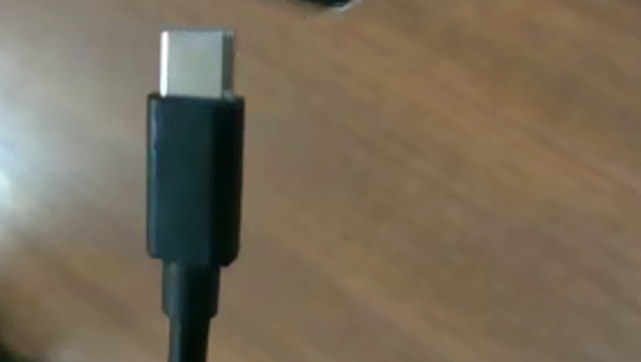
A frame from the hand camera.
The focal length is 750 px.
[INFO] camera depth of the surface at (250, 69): 38.9 cm
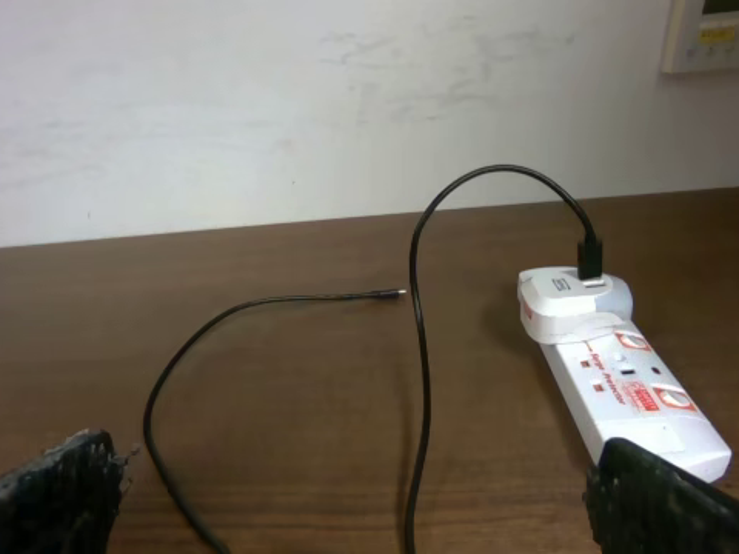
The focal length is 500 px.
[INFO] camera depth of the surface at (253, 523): 27.4 cm
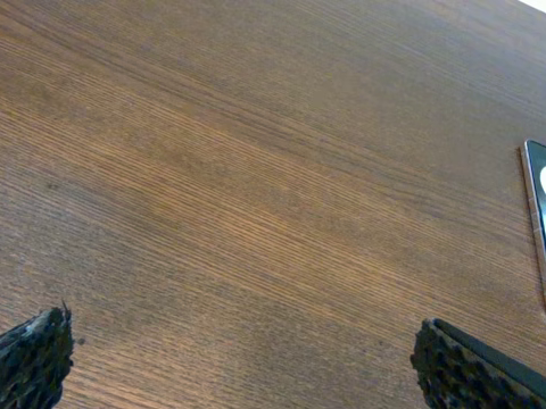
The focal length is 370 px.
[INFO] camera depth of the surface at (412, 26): 39.1 cm
